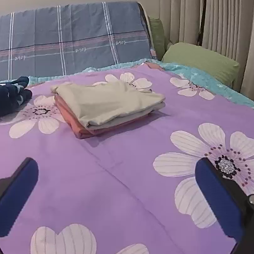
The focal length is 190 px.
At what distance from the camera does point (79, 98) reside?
468mm

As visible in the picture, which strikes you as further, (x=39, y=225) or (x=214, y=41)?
(x=214, y=41)

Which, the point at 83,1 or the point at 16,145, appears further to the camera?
the point at 83,1

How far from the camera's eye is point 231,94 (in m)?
0.650

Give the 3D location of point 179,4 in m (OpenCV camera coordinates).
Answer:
(0.409, -0.898, 1.199)

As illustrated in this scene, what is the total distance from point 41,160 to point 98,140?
12.1cm

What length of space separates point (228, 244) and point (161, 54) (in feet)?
4.225

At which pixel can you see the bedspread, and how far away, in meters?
(116, 187), 0.282 meters

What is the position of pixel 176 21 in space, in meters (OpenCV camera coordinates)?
(0.395, -0.795, 1.287)

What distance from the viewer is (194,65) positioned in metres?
0.935

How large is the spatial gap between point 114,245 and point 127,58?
1049 millimetres

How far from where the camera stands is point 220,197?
0.080 m

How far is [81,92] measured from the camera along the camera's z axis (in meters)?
0.505

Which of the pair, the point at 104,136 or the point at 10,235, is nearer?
the point at 10,235

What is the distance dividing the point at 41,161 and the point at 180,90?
0.538 m

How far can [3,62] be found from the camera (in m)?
0.876

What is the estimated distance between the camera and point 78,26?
1049 millimetres

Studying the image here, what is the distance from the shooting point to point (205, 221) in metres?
0.225
